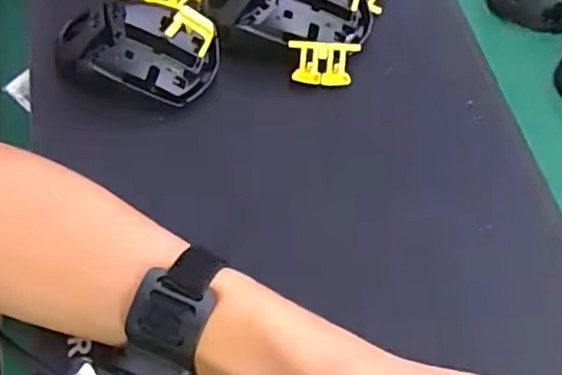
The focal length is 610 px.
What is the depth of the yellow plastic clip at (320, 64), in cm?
39.6
